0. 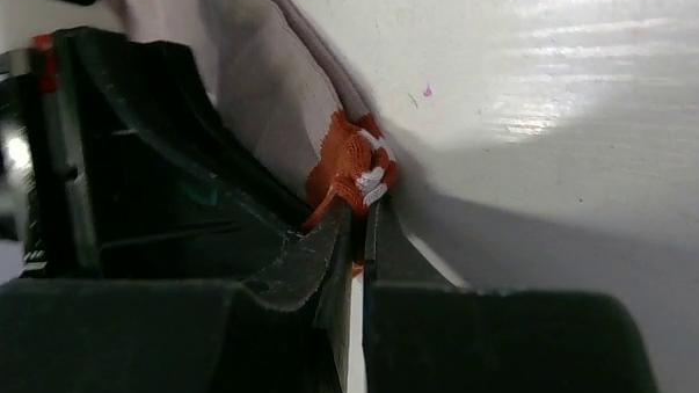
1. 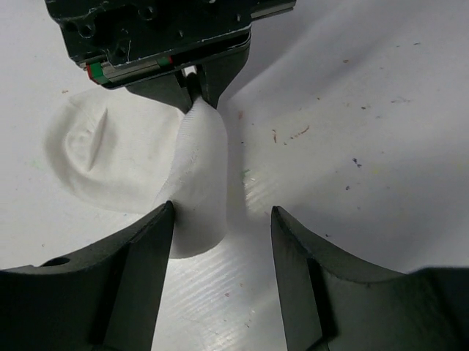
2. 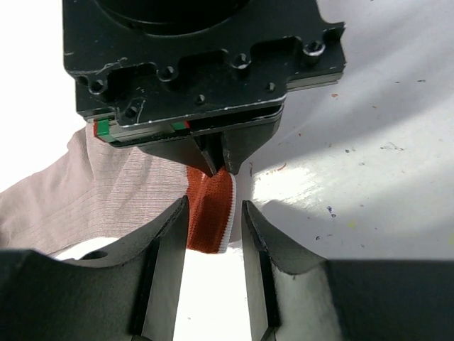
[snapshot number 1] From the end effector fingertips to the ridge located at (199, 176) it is 2.3cm.
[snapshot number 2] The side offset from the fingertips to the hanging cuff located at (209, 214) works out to 0.3cm to the left.
